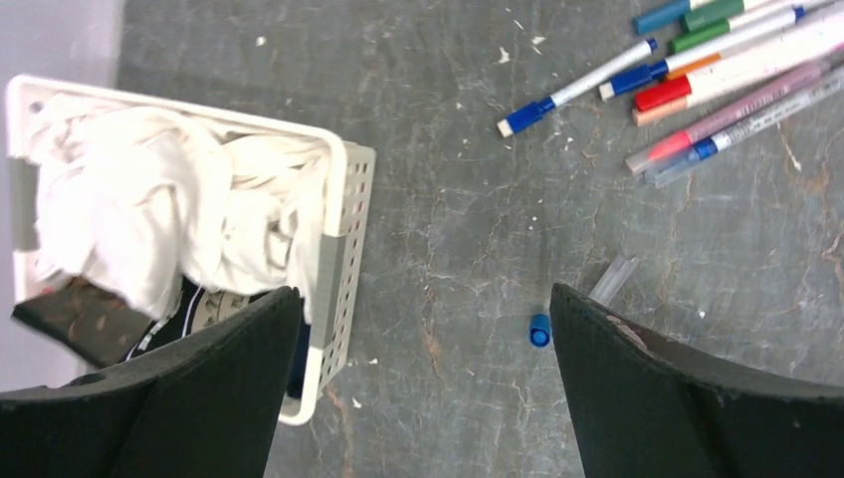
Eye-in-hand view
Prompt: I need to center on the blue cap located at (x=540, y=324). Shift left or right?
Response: Right

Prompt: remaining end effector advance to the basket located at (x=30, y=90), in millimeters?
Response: About 222 mm

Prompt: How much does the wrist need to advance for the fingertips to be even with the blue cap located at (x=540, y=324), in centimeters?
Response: About 6.9 cm

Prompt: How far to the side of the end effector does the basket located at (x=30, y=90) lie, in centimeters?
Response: 30.6 cm to the left

